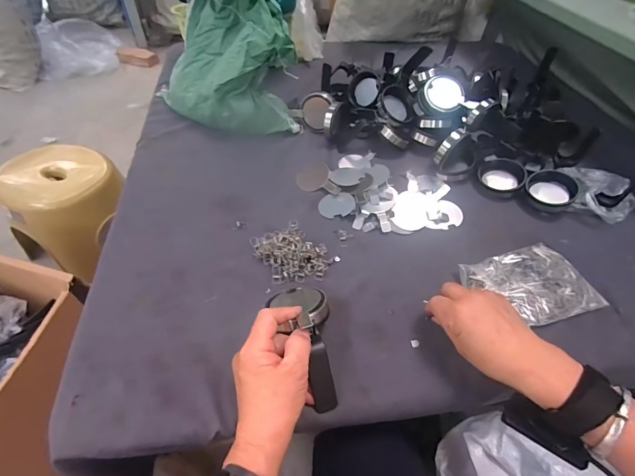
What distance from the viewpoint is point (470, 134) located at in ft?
1.903

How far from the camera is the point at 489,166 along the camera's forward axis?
1.890ft

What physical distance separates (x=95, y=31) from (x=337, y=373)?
2.395 m

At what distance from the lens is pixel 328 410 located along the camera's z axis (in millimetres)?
348

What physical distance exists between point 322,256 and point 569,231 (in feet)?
1.215

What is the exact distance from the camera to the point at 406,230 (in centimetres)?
51.4

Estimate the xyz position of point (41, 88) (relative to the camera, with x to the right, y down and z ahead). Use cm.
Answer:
(-138.2, -74.9, 176.9)

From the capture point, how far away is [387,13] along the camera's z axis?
3.010 feet

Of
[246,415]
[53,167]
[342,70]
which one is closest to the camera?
[246,415]

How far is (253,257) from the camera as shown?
0.465 meters

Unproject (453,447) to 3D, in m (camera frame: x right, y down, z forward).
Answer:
(0.195, 0.300, 0.504)

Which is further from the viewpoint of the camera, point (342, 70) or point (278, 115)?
point (342, 70)

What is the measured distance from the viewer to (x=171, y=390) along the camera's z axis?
1.145ft

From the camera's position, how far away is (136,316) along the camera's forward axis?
403 millimetres

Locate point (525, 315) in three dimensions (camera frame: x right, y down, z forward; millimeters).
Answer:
(243, 90, 412)

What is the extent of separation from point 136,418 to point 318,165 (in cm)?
42.4

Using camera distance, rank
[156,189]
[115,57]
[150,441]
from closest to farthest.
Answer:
[150,441] → [156,189] → [115,57]

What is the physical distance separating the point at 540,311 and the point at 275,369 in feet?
1.048

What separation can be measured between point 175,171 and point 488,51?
1.052 meters

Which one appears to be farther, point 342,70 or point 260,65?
point 342,70

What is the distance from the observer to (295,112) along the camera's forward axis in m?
0.661

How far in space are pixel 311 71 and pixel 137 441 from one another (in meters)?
0.808

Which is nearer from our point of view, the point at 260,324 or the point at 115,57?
the point at 260,324
